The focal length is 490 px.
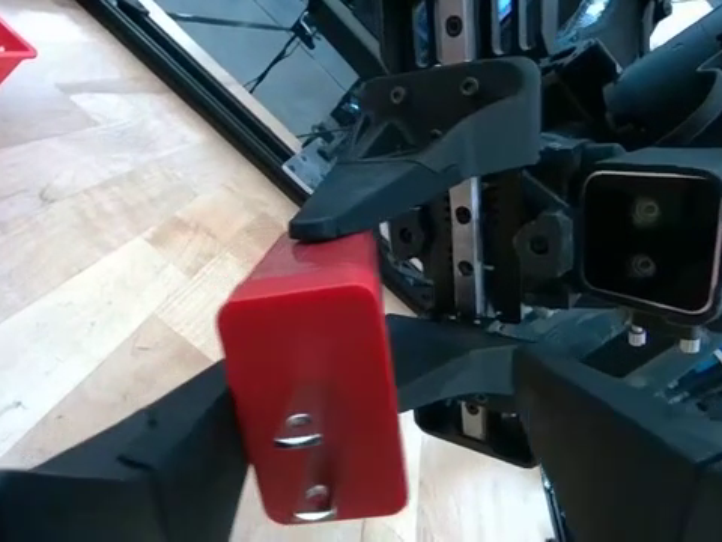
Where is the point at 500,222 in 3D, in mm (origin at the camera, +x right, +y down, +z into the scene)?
(49, -17, 177)

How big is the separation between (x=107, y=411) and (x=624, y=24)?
37.1cm

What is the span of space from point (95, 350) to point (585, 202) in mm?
248

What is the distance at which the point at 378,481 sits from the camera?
0.087 m

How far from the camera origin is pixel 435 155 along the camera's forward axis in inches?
5.37

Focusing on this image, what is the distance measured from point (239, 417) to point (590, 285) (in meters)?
0.134

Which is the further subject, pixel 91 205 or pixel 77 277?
pixel 91 205

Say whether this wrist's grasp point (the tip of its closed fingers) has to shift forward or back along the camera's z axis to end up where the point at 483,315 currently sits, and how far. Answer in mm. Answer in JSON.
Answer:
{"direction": "forward", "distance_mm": 76}

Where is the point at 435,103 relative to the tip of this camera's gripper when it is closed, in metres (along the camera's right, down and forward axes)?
(0.018, -0.073, 0.044)

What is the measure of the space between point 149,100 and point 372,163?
0.419 meters

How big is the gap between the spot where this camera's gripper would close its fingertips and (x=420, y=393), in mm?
48

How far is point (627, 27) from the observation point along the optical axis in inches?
11.99

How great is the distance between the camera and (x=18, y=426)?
20.8cm

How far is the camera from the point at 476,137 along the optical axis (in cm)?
14.0

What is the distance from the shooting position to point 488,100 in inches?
5.72

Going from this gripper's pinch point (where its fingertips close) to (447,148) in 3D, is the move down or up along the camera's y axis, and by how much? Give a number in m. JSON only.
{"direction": "up", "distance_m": 0.055}

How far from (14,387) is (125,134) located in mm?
261

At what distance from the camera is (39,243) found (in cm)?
27.7

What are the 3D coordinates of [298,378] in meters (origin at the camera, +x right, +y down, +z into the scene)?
(-0.011, 0.018, 0.081)

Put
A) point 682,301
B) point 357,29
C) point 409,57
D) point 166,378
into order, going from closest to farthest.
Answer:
point 682,301 < point 409,57 < point 166,378 < point 357,29

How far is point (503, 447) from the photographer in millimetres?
194

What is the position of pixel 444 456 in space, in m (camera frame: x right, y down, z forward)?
(0.074, 0.166, 0.437)

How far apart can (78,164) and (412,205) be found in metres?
0.310

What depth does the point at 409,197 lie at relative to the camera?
13.2 cm

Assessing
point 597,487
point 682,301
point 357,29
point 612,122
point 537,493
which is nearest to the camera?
point 597,487

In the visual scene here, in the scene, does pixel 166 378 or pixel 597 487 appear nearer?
pixel 597 487

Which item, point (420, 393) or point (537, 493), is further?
point (537, 493)
